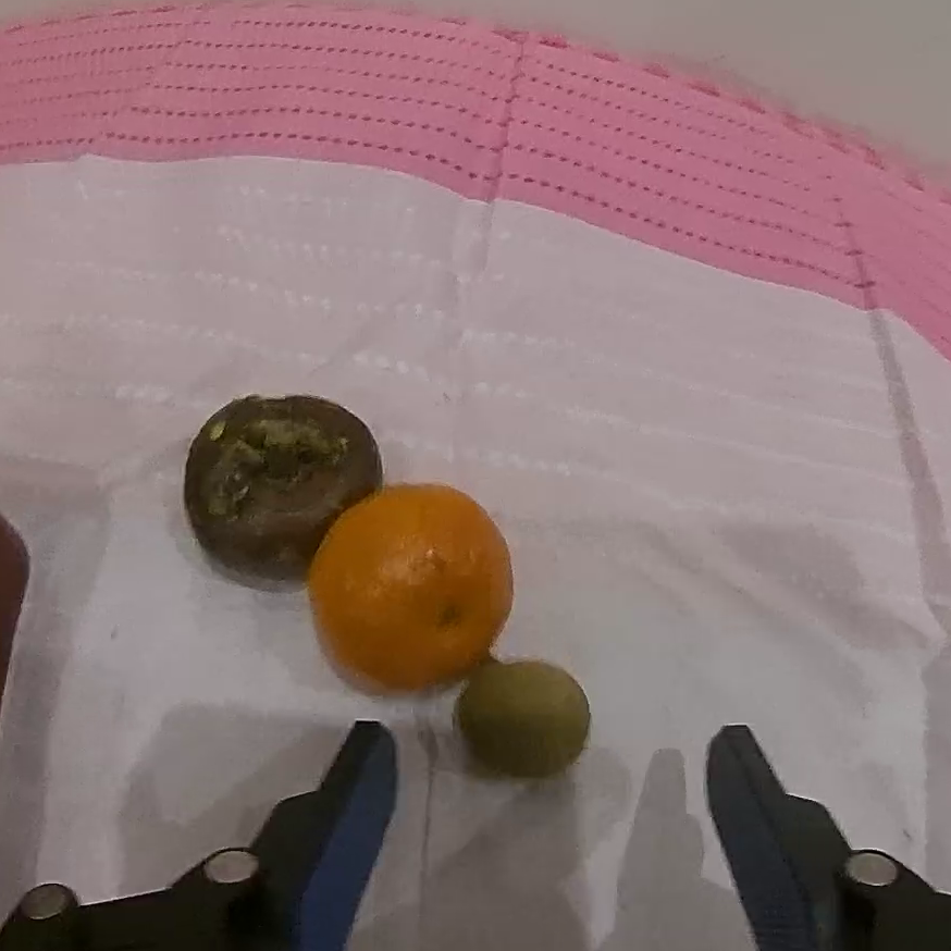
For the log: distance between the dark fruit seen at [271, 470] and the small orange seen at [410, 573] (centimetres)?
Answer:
3.7 centimetres.
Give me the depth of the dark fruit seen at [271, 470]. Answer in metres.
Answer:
0.118 metres.
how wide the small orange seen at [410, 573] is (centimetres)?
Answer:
3.6 centimetres.
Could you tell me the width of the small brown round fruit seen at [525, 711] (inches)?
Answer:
1.0 inches.
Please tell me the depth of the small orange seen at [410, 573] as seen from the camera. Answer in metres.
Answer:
0.108 metres.
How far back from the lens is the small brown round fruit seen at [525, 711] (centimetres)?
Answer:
11.8 centimetres.
